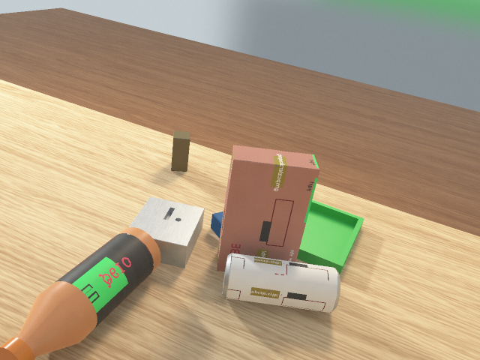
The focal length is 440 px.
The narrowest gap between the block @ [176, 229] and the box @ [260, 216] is 3.3 cm.
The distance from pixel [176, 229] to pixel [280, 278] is 15.6 cm.
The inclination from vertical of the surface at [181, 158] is 0°.
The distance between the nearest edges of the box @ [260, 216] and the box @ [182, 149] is 22.3 cm.
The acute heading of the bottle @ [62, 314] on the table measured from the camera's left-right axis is 65°.
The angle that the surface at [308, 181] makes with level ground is 90°.
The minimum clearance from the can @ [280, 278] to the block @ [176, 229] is 5.2 cm.
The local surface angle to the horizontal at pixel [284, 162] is 2°.
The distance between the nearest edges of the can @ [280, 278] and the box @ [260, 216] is 0.9 cm.
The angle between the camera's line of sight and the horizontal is 29°.
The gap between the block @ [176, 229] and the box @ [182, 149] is 14.8 cm.
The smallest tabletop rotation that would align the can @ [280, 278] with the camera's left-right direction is 3°.
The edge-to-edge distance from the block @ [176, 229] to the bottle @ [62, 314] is 1.2 cm.
